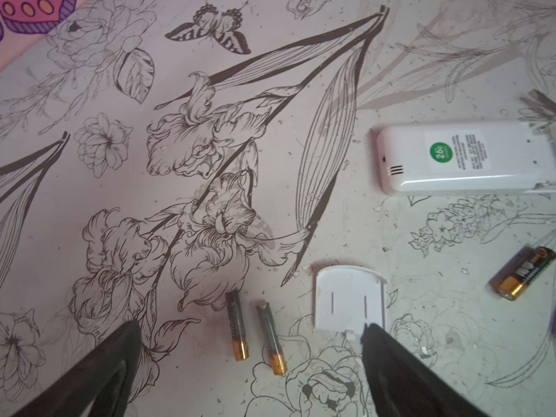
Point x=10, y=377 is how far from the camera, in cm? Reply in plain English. Looking through the camera, point x=10, y=377 is about 15.9 cm away.
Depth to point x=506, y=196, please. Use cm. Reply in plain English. From the lens, point x=506, y=196 is about 20.4 cm away.
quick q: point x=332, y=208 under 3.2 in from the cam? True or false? False
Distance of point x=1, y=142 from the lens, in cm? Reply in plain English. Seen from the camera, point x=1, y=142 lies at a depth of 20.6 cm.
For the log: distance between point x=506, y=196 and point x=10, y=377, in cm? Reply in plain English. Between point x=506, y=196 and point x=10, y=377, the distance is 40.6 cm.
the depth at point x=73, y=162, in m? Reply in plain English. The distance from the camera to point x=73, y=162 is 0.203 m.
